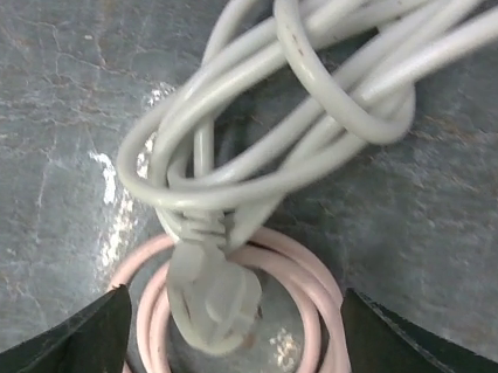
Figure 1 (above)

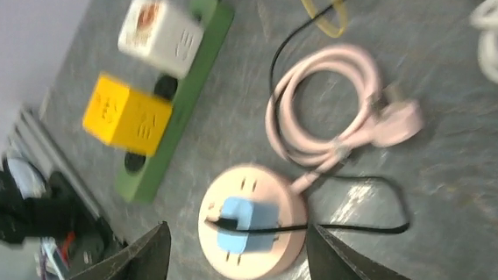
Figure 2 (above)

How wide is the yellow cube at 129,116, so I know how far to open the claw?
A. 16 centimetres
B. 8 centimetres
B. 8 centimetres
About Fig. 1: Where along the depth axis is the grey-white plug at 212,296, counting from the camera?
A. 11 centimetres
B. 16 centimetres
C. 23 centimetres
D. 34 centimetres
B. 16 centimetres
